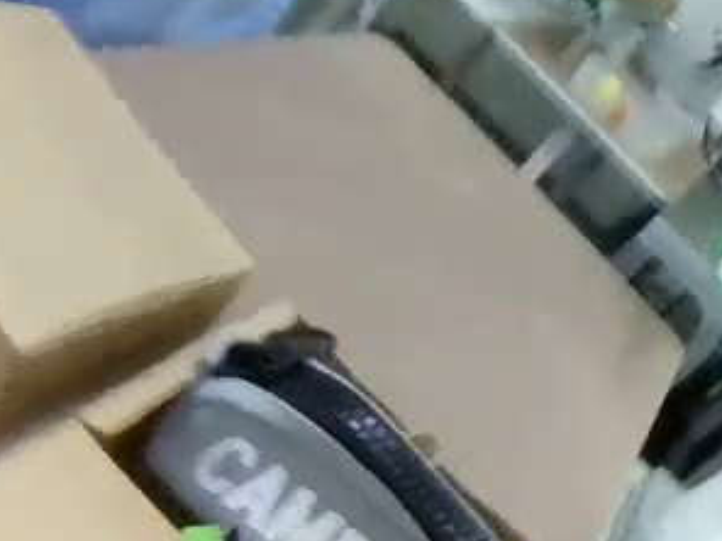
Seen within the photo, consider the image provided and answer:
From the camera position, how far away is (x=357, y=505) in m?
0.422

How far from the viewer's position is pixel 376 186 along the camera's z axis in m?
0.874

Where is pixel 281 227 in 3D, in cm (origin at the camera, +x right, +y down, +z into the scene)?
(-6.6, -3.5, 72.9)

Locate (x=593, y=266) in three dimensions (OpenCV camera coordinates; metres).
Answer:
(0.286, -0.006, 1.062)

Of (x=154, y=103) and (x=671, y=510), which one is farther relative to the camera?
(x=671, y=510)

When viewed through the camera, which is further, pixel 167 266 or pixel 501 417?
pixel 501 417

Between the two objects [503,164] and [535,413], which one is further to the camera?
[503,164]

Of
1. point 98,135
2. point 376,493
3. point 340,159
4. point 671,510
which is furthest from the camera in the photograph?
point 671,510

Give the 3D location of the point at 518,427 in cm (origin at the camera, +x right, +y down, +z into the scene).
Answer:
(13.3, 13.4, 73.5)

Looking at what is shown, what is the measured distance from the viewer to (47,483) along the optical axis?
348mm

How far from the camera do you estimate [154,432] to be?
433 millimetres

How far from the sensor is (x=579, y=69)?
6.519 feet

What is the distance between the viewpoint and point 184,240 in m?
0.499

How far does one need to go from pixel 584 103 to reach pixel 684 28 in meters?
1.502

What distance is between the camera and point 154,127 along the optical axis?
2.350ft

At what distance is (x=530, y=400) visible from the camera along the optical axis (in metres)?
0.777

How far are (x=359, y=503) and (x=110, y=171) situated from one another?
0.235m

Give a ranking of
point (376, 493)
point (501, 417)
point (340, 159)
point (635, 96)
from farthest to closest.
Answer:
point (635, 96)
point (340, 159)
point (501, 417)
point (376, 493)

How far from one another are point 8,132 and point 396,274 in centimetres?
40.1

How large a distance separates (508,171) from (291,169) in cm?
38.9

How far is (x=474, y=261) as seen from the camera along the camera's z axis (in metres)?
0.891

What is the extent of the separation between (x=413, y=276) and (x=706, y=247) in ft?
4.365

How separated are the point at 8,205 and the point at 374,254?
40.5 cm
